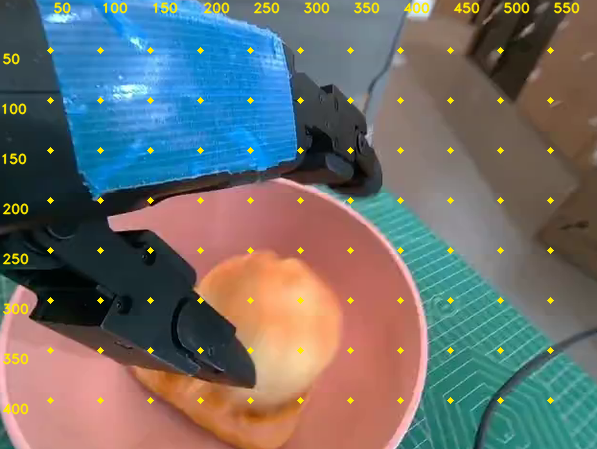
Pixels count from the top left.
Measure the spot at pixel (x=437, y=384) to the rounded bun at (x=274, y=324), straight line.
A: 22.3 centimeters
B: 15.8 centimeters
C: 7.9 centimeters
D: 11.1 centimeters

B: 15.8 centimeters

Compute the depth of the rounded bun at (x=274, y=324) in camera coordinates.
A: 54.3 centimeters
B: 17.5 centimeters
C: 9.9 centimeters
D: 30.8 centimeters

B: 17.5 centimeters

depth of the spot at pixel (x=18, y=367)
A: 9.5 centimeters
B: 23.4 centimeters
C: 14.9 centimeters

C: 14.9 centimeters

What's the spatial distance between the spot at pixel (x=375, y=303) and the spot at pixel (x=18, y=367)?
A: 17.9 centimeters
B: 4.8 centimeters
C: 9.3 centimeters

A: 17.9 centimeters

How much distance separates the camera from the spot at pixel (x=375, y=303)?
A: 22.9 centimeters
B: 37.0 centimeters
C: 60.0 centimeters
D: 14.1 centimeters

A: 22.9 centimeters

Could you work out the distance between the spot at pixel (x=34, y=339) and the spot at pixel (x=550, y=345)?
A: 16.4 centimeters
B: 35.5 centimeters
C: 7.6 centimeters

B: 35.5 centimeters

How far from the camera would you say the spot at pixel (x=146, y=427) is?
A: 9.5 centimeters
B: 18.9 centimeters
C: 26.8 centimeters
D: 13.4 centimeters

B: 18.9 centimeters

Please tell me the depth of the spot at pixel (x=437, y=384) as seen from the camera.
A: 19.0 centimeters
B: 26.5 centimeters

B: 26.5 centimeters

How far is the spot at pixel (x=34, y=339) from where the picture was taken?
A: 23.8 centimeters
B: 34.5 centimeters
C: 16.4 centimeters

C: 16.4 centimeters

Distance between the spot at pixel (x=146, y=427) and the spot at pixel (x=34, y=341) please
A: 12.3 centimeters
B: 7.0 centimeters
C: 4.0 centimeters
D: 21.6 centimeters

B: 7.0 centimeters

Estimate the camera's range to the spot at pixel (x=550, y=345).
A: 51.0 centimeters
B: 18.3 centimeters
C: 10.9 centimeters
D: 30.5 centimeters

D: 30.5 centimeters

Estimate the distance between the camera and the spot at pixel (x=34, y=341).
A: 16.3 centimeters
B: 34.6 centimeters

A: 16.3 centimeters

